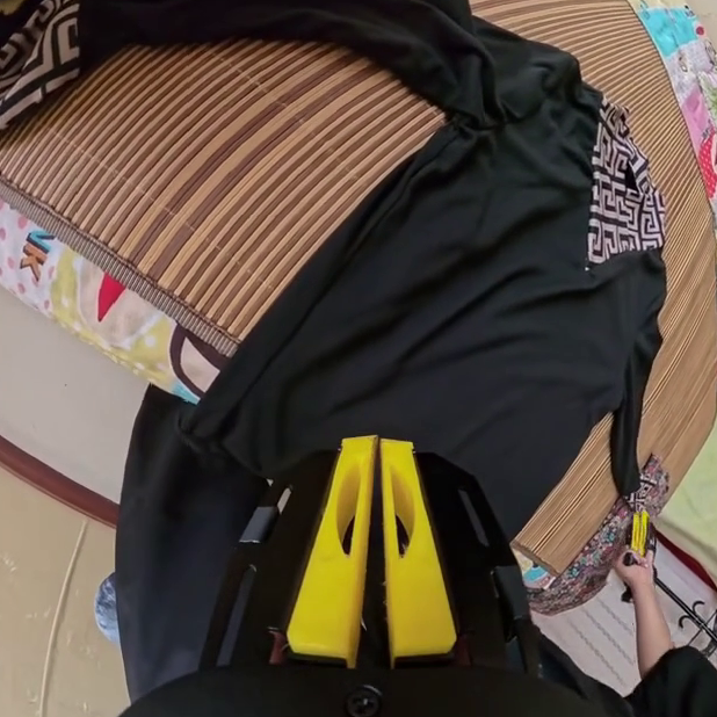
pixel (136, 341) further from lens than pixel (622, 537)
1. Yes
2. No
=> 2.
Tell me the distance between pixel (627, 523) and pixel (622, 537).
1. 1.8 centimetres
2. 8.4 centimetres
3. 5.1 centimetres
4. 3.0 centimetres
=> 3.
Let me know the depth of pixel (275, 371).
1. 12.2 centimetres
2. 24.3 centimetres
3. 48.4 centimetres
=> 2.
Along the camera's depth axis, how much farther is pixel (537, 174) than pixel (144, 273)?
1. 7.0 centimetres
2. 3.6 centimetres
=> 1.
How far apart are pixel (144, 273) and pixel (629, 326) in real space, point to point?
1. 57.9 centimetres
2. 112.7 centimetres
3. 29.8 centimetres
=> 1.
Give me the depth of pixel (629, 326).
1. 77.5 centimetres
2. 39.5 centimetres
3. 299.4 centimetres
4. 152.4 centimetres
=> 2.
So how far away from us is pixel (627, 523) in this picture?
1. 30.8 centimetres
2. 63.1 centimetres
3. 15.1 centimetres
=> 2.
